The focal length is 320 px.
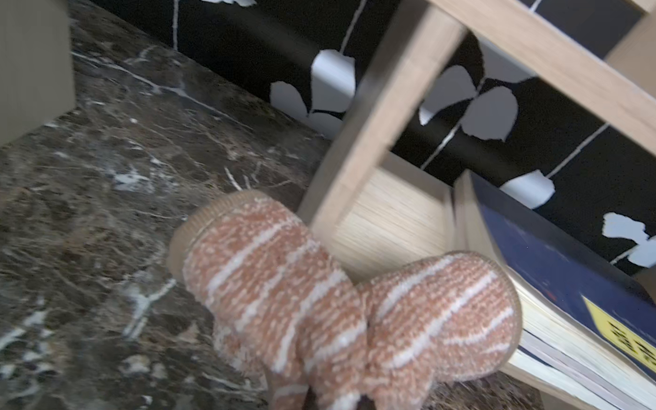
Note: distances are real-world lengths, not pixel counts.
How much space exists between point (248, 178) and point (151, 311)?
166 mm

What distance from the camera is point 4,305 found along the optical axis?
0.199 meters

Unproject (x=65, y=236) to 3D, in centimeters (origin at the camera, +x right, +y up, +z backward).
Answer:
(-19.6, -2.2, -24.0)

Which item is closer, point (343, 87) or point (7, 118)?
point (7, 118)

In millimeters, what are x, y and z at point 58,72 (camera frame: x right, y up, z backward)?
(-231, 106, -278)

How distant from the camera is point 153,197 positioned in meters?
0.293

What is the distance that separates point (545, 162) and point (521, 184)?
0.044 m

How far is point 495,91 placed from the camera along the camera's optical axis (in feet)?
1.428

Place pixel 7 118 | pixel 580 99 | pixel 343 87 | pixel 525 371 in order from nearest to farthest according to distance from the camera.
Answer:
pixel 580 99 < pixel 525 371 < pixel 7 118 < pixel 343 87

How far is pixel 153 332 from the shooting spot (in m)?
0.222

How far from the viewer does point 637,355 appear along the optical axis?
7.14 inches

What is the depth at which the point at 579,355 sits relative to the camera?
16.9 cm

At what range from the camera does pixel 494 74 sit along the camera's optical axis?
423mm

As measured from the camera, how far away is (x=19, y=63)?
0.239 meters

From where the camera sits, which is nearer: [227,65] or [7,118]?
[7,118]

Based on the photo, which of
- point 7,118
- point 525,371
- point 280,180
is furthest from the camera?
point 280,180

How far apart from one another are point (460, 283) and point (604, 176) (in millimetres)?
520

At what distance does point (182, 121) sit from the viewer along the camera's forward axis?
14.72 inches

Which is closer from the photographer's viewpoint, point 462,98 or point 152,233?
point 152,233

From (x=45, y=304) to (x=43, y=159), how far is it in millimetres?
128

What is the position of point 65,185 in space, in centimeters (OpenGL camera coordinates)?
(-21.6, 1.5, -26.5)

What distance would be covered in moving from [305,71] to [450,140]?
24.1 cm

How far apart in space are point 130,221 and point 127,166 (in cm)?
6.2
